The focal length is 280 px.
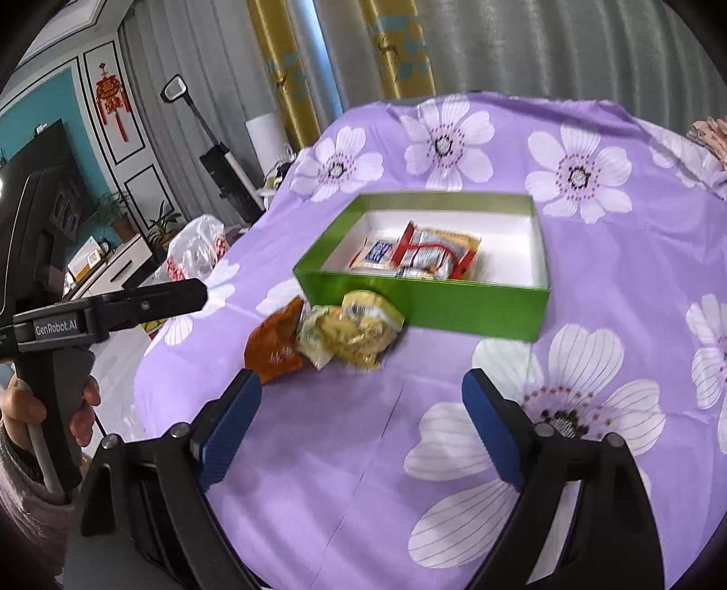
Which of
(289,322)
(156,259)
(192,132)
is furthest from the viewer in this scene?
(156,259)

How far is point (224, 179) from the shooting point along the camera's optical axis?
1.22 meters

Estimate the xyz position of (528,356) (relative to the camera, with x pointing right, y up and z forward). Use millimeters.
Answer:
(158, -59, 231)

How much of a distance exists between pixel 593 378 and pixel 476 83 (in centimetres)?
97.2

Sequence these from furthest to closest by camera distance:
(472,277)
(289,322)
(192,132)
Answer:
(192,132) → (472,277) → (289,322)

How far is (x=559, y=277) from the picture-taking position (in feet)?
0.95

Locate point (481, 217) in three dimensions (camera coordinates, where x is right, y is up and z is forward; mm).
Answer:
(173, 114, 375)

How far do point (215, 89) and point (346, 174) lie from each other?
1.24 metres

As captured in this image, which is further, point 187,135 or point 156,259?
point 156,259

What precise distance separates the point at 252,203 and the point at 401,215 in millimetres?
1206

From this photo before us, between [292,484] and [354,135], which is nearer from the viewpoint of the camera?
[292,484]

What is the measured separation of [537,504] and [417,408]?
7.57 inches

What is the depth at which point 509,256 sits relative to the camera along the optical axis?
343 mm

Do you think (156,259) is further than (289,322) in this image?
Yes

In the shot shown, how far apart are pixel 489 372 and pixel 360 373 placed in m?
0.12

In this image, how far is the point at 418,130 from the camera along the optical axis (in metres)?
0.52

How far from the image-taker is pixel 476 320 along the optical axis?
25.4cm

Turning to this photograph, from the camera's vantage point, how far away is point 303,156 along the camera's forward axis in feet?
2.36

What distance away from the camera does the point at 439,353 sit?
0.870 feet

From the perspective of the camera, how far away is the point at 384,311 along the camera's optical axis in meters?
0.27

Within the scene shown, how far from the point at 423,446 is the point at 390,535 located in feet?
0.26

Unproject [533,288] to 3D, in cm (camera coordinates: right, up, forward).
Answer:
(14.1, 0.5, 20.1)

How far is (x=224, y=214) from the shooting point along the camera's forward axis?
5.981 ft
